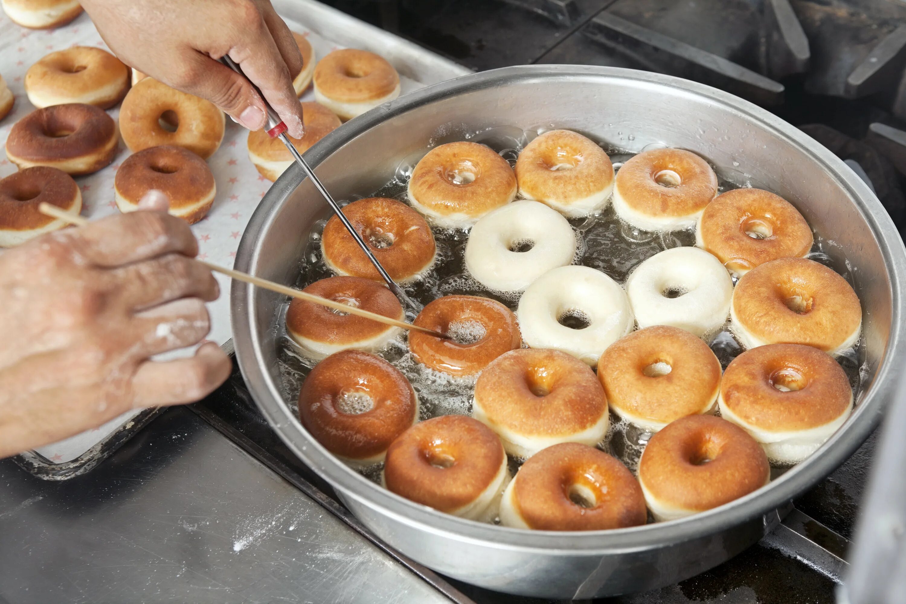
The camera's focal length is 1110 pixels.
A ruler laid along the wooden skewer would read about nine inches.
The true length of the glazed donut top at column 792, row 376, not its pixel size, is three inches.
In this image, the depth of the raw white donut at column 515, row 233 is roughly thirty-two inches.
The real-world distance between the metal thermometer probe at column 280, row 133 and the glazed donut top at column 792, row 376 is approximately fifteen inches.
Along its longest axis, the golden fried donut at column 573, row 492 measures three inches.
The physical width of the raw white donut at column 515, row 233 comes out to three inches.
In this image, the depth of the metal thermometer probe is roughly thirty inches.
